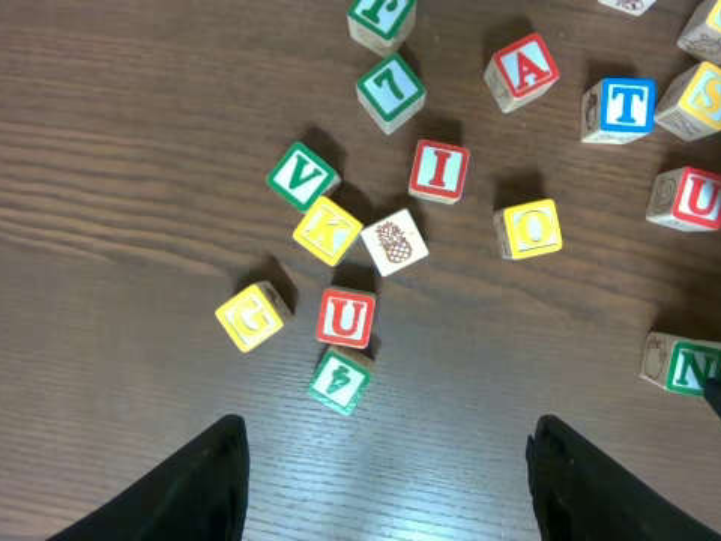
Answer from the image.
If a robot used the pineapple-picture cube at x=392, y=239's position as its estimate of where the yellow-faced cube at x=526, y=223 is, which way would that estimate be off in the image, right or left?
Left.
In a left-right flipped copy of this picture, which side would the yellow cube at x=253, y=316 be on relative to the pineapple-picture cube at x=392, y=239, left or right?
Right.
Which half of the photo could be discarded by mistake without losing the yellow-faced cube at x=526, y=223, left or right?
Left.
